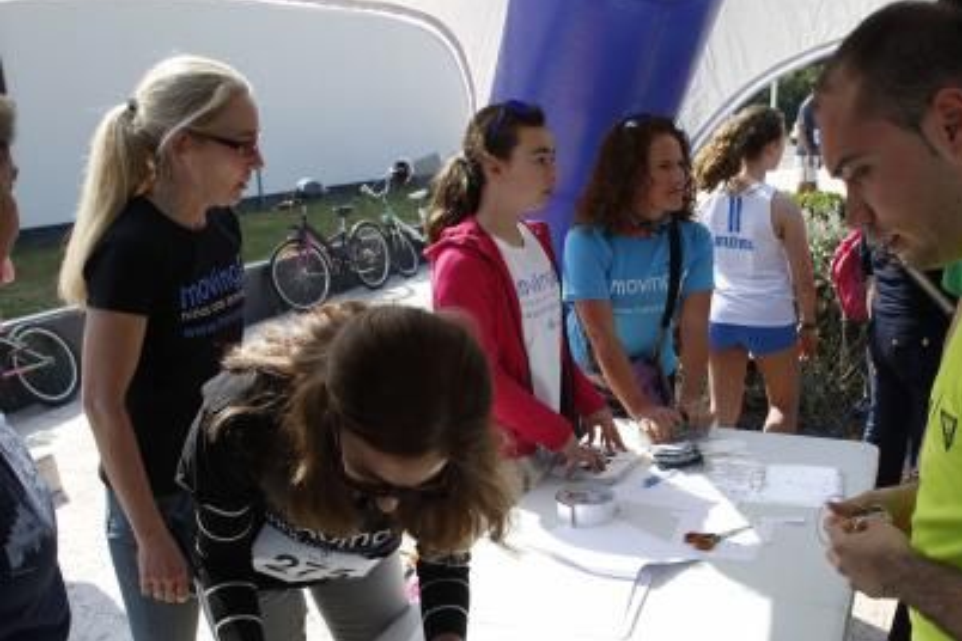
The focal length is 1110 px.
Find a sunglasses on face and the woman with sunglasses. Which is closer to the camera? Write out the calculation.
Sunglasses on face: at (400, 489), depth ≈ 161.6 cm
Woman with sunglasses: at (161, 374), depth ≈ 206.5 cm
Compare the depths: 161.6 < 206.5
Closer: sunglasses on face
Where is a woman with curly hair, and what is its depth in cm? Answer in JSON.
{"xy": [345, 517], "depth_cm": 160.3}
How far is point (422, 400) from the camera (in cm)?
144.2
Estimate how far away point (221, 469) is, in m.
1.650
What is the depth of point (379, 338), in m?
1.451
